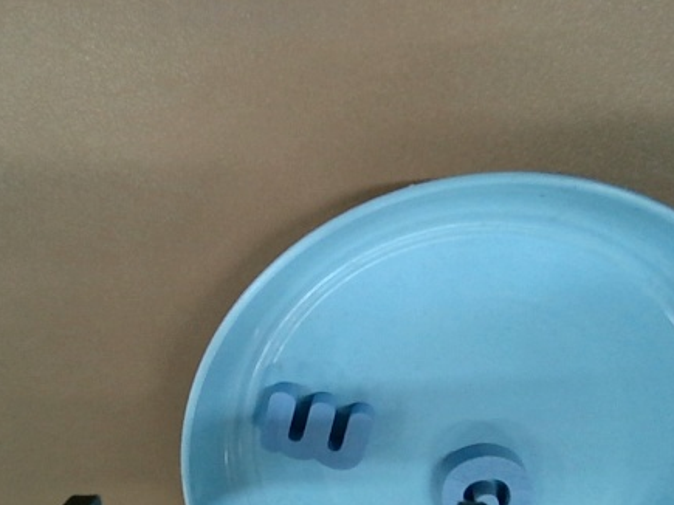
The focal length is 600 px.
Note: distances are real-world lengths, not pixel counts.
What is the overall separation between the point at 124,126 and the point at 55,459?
0.428 ft

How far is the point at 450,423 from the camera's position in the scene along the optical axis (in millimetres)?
204

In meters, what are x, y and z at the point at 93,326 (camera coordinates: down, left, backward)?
(0.026, 0.087, -0.210)

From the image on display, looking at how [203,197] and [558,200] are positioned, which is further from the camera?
[203,197]

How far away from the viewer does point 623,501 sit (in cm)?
20.7

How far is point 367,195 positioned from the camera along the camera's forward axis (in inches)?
7.73

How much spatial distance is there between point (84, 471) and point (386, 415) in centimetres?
12.1

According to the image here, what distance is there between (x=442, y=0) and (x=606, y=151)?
2.67 inches

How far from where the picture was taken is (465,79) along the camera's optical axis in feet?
0.616

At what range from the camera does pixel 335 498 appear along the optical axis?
0.696 ft

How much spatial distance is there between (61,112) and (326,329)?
0.111 m

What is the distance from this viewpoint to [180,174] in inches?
7.77

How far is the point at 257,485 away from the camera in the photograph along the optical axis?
0.204 meters

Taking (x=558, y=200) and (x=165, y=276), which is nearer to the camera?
(x=558, y=200)

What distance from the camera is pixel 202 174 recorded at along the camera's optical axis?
0.647 feet

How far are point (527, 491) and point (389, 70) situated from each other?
0.487ft

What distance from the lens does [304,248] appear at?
0.571 feet

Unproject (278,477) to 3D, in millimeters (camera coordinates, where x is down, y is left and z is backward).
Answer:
(79, 21, -204)

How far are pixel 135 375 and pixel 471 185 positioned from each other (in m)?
0.135

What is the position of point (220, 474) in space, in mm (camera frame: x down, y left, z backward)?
(77, 40, -200)
